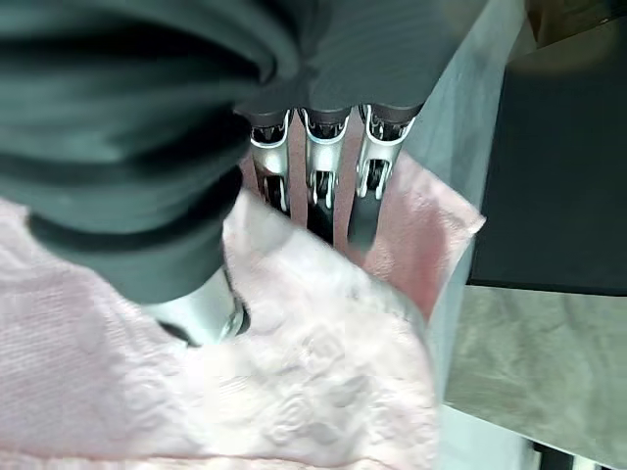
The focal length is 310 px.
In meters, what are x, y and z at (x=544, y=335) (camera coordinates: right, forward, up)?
(0.242, 0.304, -0.085)

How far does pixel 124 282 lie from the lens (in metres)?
0.06

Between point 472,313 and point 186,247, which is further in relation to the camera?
point 472,313

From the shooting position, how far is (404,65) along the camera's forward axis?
0.265ft

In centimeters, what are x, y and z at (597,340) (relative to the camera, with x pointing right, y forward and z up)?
(26.8, 27.4, -8.2)

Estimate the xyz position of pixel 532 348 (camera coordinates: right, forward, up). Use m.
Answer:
(0.233, 0.307, -0.098)

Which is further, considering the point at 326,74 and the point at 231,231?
the point at 231,231

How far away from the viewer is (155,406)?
15.5 centimetres

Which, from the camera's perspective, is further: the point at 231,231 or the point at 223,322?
the point at 231,231

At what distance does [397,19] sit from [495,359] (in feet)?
1.19

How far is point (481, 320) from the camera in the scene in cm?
35.0

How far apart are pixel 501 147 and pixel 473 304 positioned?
0.22m

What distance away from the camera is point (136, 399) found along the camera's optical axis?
15.1 cm

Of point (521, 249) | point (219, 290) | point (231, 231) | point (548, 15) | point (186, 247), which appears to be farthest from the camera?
point (548, 15)

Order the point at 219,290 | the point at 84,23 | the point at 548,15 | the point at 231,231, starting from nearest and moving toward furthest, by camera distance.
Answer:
the point at 84,23, the point at 219,290, the point at 231,231, the point at 548,15

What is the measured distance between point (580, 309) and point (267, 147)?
0.34 metres

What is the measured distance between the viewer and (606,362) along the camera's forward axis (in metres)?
0.27

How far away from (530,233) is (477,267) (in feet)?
0.21

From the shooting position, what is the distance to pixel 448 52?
83 millimetres

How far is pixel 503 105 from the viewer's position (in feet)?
1.44

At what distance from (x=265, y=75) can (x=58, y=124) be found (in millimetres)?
37

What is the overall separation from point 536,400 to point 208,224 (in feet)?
1.19

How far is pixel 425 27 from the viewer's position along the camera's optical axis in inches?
2.67
